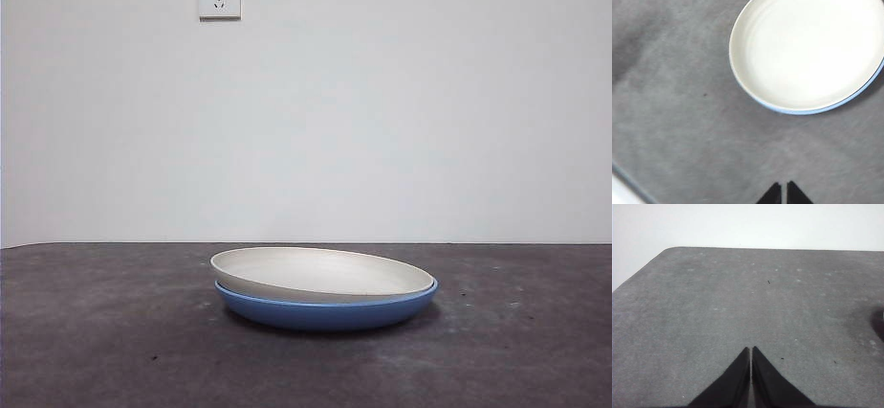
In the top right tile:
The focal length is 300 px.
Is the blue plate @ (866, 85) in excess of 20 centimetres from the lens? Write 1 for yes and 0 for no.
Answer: 1
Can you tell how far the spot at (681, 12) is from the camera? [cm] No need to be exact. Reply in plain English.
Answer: Looking through the camera, the spot at (681, 12) is about 54 centimetres away.
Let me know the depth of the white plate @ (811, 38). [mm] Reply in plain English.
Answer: The white plate @ (811, 38) sits 405 millimetres from the camera.
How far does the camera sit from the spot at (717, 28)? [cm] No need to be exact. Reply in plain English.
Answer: The spot at (717, 28) has a depth from the camera of 49 centimetres.
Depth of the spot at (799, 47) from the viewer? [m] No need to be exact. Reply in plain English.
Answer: Seen from the camera, the spot at (799, 47) lies at a depth of 0.40 metres.
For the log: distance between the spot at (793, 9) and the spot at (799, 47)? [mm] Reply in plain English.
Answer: In the real scene, the spot at (793, 9) and the spot at (799, 47) are separated by 65 millimetres, point to point.
